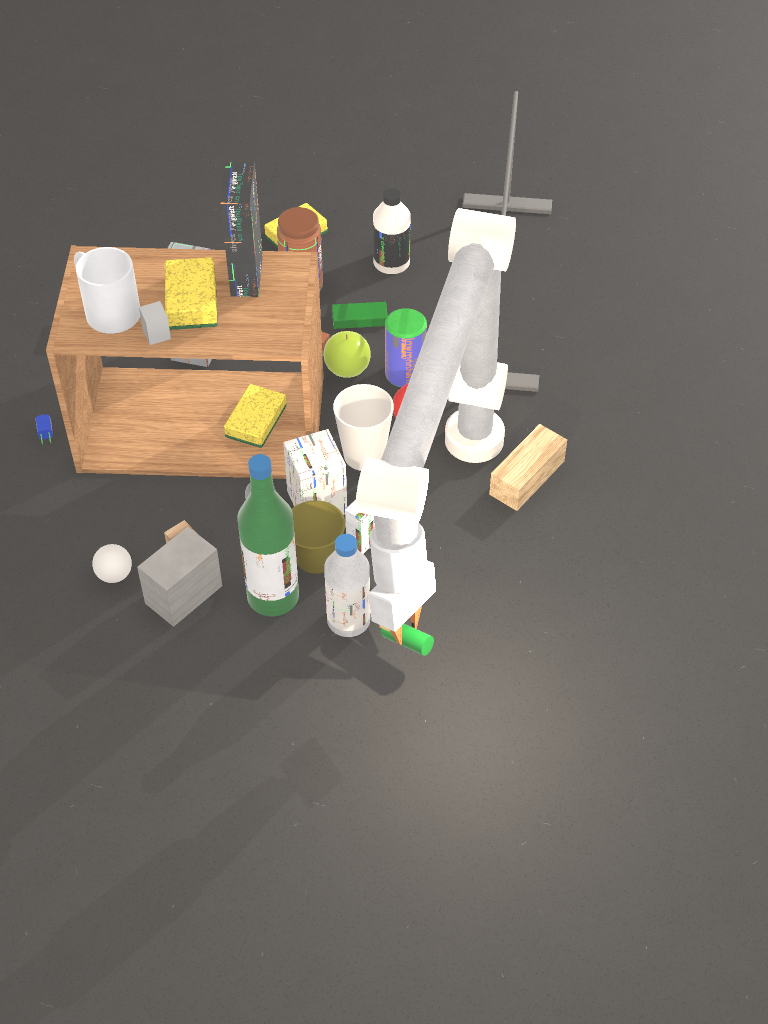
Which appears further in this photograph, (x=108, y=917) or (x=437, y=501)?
(x=437, y=501)

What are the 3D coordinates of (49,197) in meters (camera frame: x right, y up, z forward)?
(-0.608, 0.572, 2.793)

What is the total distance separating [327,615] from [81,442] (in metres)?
0.498

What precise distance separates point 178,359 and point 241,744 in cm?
73.3

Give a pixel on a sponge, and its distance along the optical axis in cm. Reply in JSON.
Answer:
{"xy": [255, 416], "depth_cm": 241.4}

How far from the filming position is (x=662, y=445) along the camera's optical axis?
2.424 m

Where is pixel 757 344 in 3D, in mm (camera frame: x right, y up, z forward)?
(623, 279, 2560)

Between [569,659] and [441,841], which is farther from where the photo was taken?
[569,659]

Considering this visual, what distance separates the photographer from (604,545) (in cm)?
230.2

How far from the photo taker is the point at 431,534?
2316 millimetres

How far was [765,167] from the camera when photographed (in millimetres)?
2841

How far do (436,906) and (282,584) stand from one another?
502mm

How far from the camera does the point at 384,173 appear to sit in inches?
111.51

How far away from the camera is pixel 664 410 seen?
2.469 meters

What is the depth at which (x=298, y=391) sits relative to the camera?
2.484 m

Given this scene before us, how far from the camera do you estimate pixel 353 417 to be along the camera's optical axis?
2.389 m

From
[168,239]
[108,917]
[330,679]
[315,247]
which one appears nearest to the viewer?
[108,917]

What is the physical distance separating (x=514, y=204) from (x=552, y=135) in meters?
0.227
